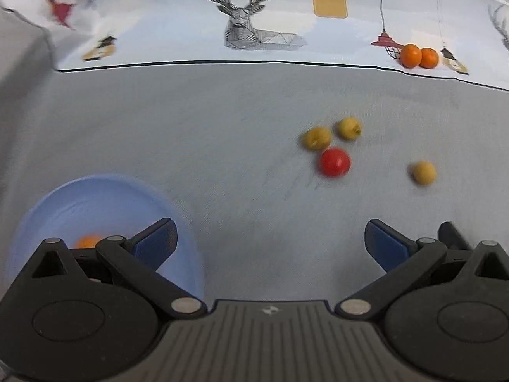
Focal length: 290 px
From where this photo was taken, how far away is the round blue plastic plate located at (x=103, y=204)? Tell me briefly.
23.5 centimetres.
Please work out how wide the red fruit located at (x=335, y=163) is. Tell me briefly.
I'd estimate 3.2 centimetres.
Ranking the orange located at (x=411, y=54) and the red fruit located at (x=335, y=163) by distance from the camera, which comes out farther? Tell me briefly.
The orange, by depth.
